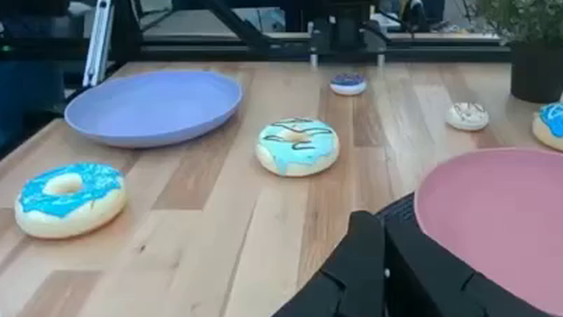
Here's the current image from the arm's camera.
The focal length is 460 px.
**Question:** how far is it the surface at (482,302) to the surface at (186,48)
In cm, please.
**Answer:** 76.2 cm.

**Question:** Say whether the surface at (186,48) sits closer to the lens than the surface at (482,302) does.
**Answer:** No.

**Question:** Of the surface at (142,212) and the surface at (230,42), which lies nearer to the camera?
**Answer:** The surface at (142,212).

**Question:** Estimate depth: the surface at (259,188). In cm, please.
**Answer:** 41.5 cm.

